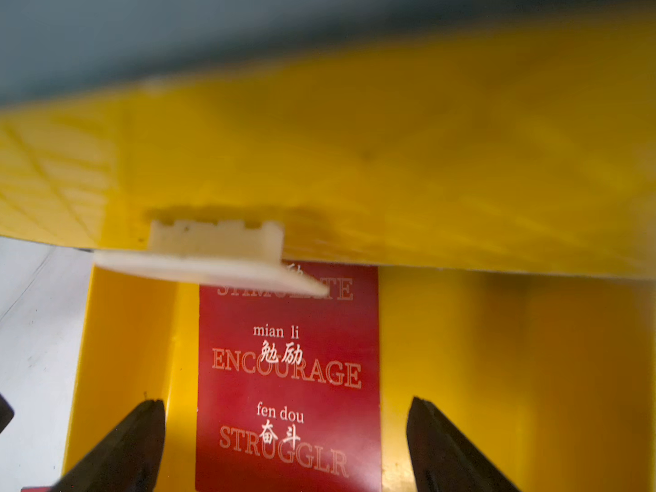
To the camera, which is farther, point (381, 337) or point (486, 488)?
point (381, 337)

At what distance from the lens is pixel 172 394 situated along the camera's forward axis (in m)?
0.167

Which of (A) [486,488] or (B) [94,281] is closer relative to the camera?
(A) [486,488]

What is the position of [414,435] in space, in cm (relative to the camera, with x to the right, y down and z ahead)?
(2.5, 5.4, 9.8)

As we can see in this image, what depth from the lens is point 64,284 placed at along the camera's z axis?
0.978 feet

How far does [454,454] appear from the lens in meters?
0.076

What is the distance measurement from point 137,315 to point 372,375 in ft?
0.392

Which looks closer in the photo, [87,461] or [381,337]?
[87,461]

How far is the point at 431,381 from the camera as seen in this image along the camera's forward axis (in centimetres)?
14.1

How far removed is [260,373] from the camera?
157 mm

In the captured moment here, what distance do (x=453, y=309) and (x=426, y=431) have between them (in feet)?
0.209

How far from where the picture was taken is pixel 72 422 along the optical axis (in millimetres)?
115

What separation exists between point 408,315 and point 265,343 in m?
0.073

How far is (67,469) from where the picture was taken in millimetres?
112

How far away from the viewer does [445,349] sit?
141mm

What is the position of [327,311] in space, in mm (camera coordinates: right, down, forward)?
(-2, 30, 153)

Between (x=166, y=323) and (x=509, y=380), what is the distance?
16.8cm
